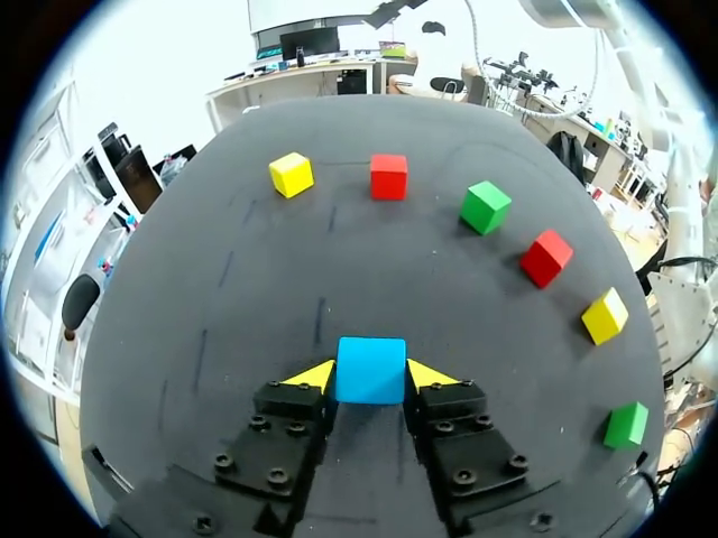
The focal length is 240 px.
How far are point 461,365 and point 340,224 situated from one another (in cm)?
13.7

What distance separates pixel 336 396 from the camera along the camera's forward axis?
0.094 metres

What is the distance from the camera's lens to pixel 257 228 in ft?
0.616

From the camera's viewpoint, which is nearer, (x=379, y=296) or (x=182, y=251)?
(x=379, y=296)

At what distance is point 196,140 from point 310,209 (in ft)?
8.598

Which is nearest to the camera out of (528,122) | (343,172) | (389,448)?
(389,448)

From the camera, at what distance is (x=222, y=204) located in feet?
0.693

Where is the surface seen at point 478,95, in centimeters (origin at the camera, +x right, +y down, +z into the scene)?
(116.6, -192.1, 180.4)

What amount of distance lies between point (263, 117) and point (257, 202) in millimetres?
335

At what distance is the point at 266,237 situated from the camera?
18.1 centimetres

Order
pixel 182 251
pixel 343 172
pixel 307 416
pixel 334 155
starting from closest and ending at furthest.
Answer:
pixel 307 416
pixel 182 251
pixel 343 172
pixel 334 155

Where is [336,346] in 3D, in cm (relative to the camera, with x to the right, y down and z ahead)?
(-2.0, 4.3, 13.2)

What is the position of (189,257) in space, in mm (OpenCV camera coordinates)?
(-168, -15, 172)

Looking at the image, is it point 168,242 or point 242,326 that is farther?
point 168,242

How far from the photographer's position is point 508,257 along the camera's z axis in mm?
168

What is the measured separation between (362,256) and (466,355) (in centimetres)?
9.7

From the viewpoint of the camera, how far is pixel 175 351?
123 millimetres

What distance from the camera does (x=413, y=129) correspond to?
305 mm

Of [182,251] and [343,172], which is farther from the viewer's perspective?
[343,172]

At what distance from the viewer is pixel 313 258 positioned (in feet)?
0.551

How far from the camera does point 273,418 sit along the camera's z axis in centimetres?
6.3

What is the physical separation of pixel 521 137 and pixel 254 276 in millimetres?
500

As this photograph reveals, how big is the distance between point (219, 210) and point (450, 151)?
0.934 feet
